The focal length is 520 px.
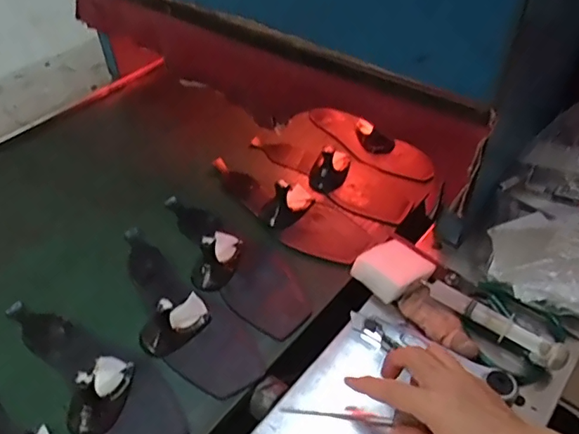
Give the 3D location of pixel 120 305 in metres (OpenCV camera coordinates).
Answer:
(-0.189, 0.099, 0.586)

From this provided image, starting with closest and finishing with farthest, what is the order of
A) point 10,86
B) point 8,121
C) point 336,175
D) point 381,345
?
point 381,345, point 336,175, point 8,121, point 10,86

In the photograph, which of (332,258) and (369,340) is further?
(332,258)

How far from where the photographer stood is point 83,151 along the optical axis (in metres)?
0.79

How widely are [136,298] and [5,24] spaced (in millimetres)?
1478

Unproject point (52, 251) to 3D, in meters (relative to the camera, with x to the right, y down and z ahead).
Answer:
(-0.295, 0.043, 0.651)

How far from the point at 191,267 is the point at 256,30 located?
291 mm

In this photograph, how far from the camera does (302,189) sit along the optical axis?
0.71 meters

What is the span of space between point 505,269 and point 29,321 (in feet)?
1.70

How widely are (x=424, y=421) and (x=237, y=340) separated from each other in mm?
216

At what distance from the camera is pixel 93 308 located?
586 millimetres

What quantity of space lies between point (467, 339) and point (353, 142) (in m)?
0.38

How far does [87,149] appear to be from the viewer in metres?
0.79

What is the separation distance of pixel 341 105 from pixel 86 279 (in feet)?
1.19

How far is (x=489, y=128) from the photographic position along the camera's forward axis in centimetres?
49.3

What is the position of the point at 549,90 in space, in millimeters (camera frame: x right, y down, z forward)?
(437, -212, 873)

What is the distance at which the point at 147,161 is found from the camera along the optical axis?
0.76 m

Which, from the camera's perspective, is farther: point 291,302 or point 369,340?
point 291,302

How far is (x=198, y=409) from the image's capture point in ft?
1.65

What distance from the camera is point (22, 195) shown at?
731 mm

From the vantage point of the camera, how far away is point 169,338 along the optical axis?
0.54m

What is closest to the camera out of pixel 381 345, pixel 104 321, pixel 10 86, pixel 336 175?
pixel 381 345
